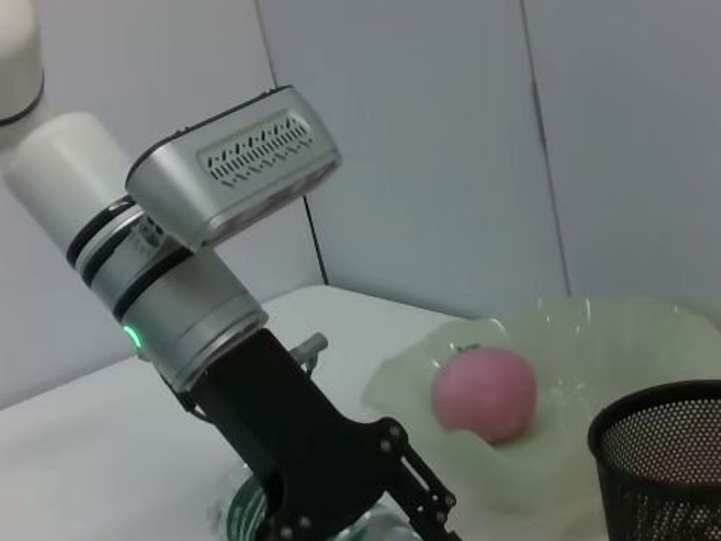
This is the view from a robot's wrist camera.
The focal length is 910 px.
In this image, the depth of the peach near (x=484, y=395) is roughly 57 cm.
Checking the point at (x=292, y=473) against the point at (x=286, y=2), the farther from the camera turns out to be the point at (x=286, y=2).
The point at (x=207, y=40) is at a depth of 95 cm.
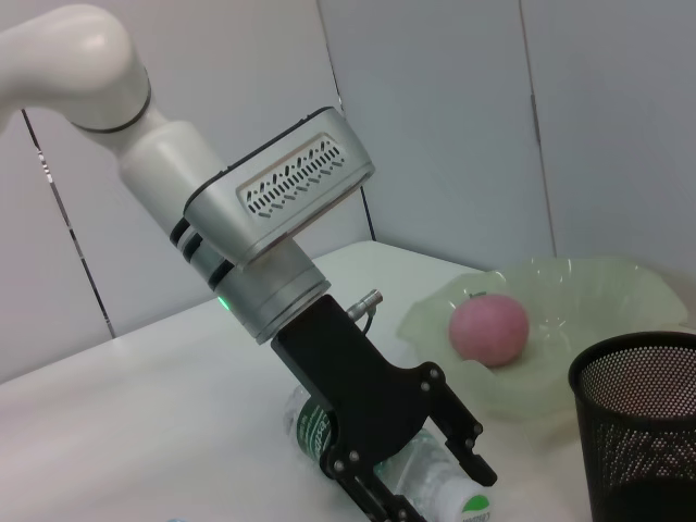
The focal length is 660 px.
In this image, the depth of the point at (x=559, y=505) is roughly 40 cm.
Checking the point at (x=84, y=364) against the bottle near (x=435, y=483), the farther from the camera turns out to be the point at (x=84, y=364).
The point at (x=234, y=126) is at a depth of 90 cm.
